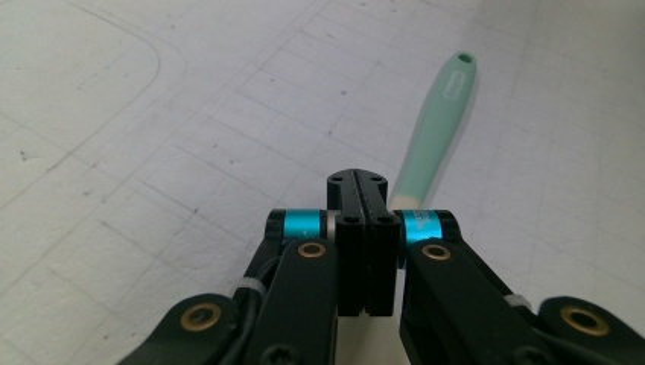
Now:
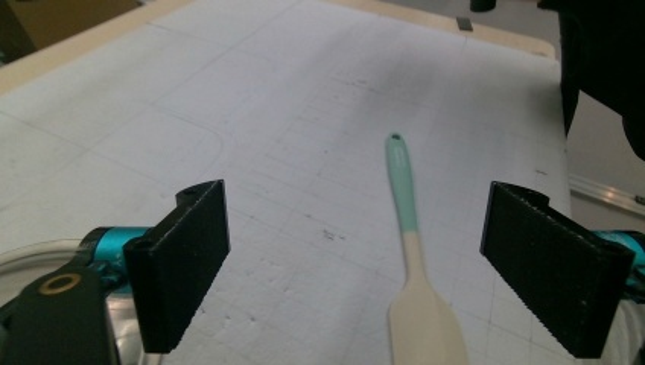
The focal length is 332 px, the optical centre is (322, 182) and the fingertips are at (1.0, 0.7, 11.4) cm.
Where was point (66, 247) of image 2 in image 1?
out of view
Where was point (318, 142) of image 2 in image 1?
[332, 74]
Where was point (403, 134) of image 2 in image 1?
[476, 56]
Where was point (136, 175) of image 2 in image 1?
out of view
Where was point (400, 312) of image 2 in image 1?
out of view
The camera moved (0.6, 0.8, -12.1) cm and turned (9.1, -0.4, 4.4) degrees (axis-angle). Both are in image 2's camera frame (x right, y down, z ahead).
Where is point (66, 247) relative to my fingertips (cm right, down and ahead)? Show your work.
Match in image 1: out of view, so can't triangulate
Depth ≈ 21.2 cm
Right of the camera ≈ -16.6 cm
Down from the camera ≈ 4.2 cm
Offset = (right, down, depth) − fingertips = (-16.6, 4.2, 21.2) − (1.0, 0.7, 11.4) = (-17.6, 3.5, 9.8) cm
Would the fingertips close on that exact spot? no
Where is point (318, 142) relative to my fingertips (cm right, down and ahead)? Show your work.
Match in image 1: (332, 74)
Lens distortion: small
With the camera's turn undone = (332, 74) rotated by (-9.1, 0.4, -4.4) degrees = (328, 129)
Parallax in y = 129 − 142 = -13 px
Pixels from centre = 129 − 182 = -53 px
Depth = (focal length × move down − pixels from centre × move ahead) / parallax = (332 × 0.8 − (-53) × (-12.1)) / (-13) = (265.6 − 641.3) / (-13) = -375.7 / (-13) = 28.9 cm
Right of the camera = (x − centre x) × depth / focal length = (318 − 322) × 28.9 / 332 = -0.3 cm
Down from the camera = (y − centre y) × depth / focal length = (142 − 182) × 28.9 / 332 = -3.5 cm
Offset = (right, down, depth) − fingertips = (-0.3, -3.5, 28.9) − (1.0, 0.7, 11.4) = (-1.3, -4.2, 17.5) cm
Would the fingertips close on that exact spot? no
